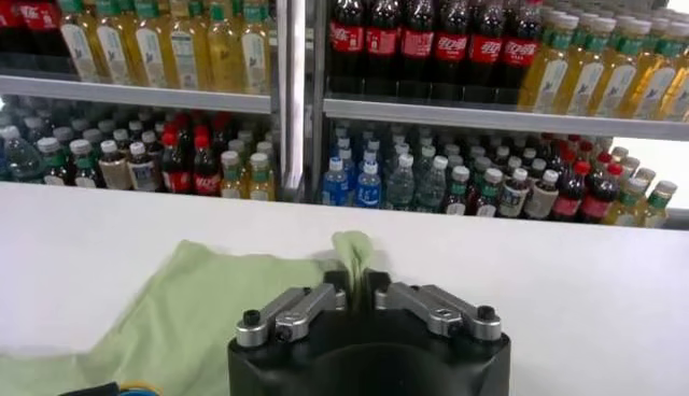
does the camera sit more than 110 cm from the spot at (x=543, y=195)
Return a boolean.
false
